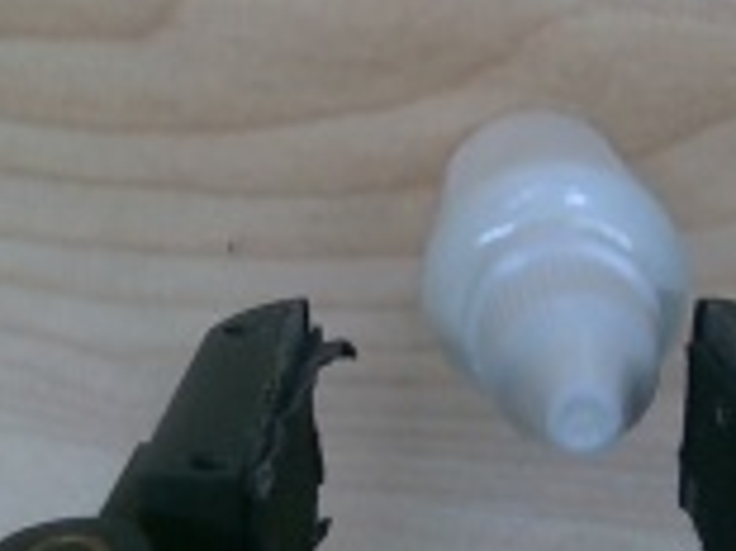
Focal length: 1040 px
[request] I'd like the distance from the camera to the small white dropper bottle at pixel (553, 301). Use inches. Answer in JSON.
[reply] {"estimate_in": 3}
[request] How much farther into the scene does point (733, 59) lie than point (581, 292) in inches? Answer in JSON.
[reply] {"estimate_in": 3}
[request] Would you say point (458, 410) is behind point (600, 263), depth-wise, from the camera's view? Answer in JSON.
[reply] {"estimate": true}
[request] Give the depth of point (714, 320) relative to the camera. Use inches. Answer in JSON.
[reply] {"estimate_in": 4}
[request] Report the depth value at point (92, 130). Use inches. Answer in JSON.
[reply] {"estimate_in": 7}
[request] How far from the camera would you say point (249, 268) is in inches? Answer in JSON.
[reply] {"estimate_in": 7}
